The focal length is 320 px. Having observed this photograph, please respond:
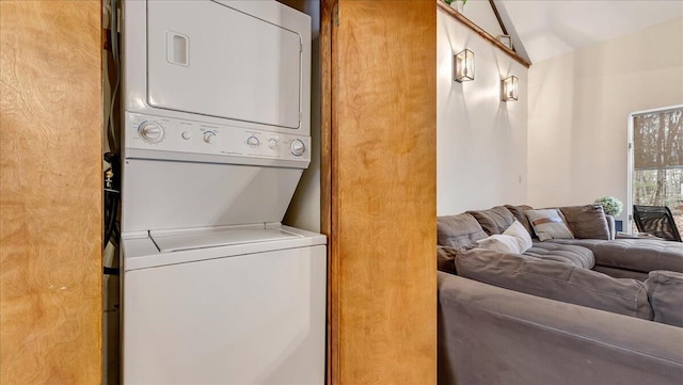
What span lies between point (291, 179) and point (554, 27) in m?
4.88

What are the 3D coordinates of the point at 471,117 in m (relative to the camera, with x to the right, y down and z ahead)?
(1.49, -0.86, 3.66)

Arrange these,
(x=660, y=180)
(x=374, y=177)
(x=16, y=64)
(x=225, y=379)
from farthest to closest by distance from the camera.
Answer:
(x=660, y=180)
(x=374, y=177)
(x=225, y=379)
(x=16, y=64)

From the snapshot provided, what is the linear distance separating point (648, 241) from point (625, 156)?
5.40ft

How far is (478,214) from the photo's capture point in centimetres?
325

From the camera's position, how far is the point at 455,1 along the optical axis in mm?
3303

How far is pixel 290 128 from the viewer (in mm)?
1088

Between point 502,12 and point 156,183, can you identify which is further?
point 502,12

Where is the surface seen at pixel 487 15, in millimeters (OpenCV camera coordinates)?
(1862, -2264, 4078)

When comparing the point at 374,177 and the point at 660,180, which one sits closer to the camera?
the point at 374,177

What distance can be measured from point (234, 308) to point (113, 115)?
73 cm

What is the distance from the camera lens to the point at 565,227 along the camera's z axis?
11.5 feet

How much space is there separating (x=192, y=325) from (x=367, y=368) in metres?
0.58

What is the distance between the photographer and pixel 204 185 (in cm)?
101

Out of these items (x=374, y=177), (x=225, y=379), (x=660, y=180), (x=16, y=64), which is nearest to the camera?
(x=16, y=64)

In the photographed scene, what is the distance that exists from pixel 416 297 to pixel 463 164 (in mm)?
2709

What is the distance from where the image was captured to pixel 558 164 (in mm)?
4652

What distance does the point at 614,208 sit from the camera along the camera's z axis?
13.0 ft

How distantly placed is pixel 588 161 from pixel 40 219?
5.56 metres

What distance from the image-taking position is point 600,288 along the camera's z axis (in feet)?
3.59

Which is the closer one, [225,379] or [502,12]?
[225,379]

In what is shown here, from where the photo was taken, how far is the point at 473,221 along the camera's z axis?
296 cm

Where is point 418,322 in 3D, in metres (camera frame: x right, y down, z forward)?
(0.29, 0.48, 1.18)
